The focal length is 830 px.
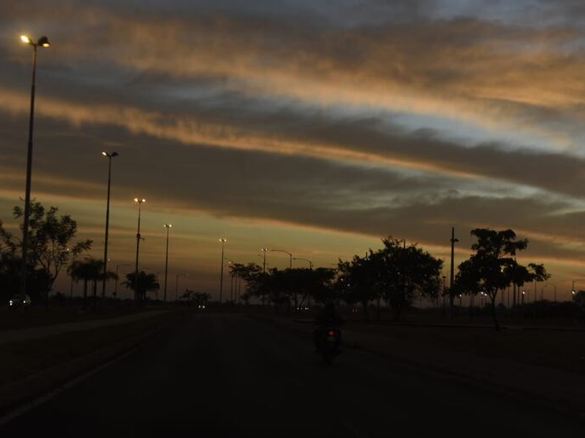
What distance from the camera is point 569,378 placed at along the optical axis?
2105 cm

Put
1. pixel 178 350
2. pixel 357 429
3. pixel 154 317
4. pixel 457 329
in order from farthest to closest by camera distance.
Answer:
1. pixel 154 317
2. pixel 457 329
3. pixel 178 350
4. pixel 357 429

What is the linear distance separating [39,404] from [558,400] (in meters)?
9.89

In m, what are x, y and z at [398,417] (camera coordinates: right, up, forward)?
(1.74, -3.26, 13.60)

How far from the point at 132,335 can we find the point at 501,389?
79.7ft

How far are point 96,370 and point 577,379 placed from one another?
1230 centimetres

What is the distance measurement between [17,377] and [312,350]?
1736 cm

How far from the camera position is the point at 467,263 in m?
53.1

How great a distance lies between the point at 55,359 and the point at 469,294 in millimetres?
37499

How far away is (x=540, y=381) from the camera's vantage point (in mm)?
20154

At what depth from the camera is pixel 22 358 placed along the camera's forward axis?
849 inches

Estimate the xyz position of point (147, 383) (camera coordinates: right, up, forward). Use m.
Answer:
(-3.21, -3.66, 18.48)

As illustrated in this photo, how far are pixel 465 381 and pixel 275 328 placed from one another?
39033mm

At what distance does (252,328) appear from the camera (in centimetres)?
5756

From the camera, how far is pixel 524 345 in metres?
37.0

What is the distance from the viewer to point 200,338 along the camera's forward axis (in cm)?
4094

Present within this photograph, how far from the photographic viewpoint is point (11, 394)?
15105 mm

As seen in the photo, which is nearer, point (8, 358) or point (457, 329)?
point (8, 358)

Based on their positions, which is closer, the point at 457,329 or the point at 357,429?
the point at 357,429

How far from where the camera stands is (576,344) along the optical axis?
124ft

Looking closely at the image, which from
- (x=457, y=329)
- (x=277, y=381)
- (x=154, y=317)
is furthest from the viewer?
(x=154, y=317)

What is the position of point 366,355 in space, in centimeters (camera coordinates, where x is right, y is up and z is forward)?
(275, -508, 3090)

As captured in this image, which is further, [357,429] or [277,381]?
[277,381]
